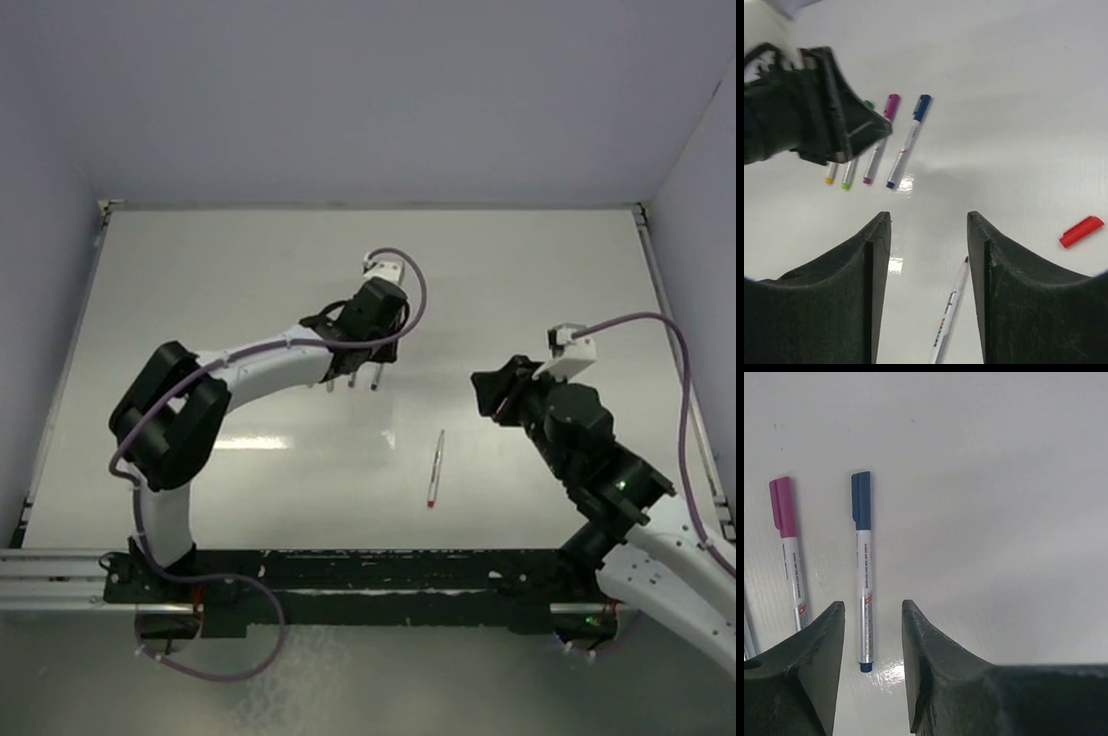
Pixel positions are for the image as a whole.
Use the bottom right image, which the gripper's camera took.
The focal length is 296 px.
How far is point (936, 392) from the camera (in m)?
0.215
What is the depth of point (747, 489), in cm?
20.1
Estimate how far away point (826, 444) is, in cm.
20.7
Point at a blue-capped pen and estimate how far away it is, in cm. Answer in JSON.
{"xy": [865, 569], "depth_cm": 20.8}
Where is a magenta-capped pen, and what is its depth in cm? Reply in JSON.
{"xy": [789, 551], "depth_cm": 19.8}
